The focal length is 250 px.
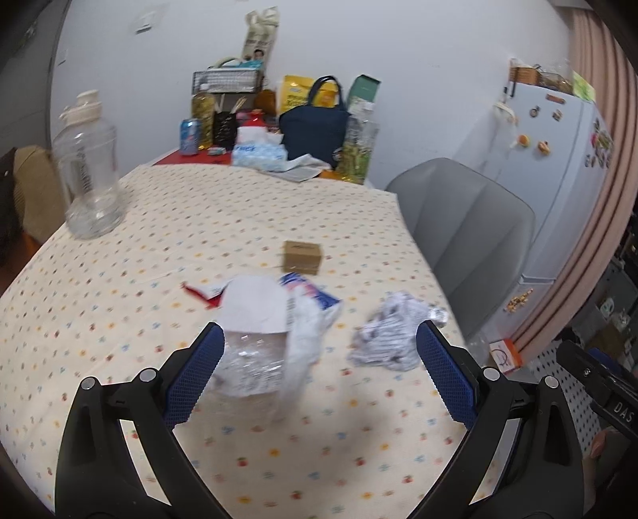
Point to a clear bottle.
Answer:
[90, 172]

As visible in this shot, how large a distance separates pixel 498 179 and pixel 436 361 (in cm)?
117.7

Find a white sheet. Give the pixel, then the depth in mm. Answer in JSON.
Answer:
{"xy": [255, 306], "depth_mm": 173}

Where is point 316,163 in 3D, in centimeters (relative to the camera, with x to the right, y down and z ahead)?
(-0.7, -26.4, 67.4)

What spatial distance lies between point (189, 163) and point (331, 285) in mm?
495

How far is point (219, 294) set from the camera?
244 mm

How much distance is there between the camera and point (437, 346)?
0.086m

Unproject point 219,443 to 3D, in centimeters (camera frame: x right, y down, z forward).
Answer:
(-7.4, 13.9, 13.1)

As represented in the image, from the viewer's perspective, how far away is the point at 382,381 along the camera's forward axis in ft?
0.672

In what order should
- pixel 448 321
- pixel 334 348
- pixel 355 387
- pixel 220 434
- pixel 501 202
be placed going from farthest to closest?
pixel 501 202
pixel 448 321
pixel 334 348
pixel 355 387
pixel 220 434

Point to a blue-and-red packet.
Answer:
[311,292]

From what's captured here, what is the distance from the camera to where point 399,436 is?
0.521 feet

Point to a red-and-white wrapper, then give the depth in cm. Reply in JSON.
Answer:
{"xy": [203, 294], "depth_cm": 24.3}

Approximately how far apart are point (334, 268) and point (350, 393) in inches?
6.84

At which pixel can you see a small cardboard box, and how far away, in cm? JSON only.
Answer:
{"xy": [302, 258], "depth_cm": 29.3}

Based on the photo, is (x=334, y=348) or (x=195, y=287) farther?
(x=195, y=287)

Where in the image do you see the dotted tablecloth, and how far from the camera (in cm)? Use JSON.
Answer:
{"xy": [199, 208], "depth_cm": 38.6}

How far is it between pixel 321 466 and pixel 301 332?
0.109 metres

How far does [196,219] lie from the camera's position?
357mm

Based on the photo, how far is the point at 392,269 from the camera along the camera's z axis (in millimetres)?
357

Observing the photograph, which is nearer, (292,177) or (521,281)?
(292,177)

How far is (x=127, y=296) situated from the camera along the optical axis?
211 millimetres

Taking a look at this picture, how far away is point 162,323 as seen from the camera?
0.660 feet
